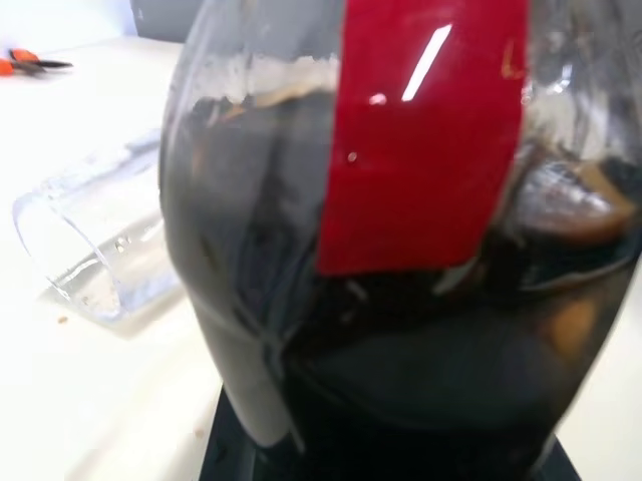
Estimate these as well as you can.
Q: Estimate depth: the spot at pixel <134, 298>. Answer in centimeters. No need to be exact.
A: approximately 19 cm
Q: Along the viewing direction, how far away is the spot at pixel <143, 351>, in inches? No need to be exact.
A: approximately 7 in
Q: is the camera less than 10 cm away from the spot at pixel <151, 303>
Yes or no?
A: no
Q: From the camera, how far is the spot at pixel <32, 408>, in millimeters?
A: approximately 147 mm
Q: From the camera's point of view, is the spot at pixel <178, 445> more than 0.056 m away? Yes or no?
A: yes
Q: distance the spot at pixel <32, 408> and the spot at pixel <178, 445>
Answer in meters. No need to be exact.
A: approximately 0.06 m
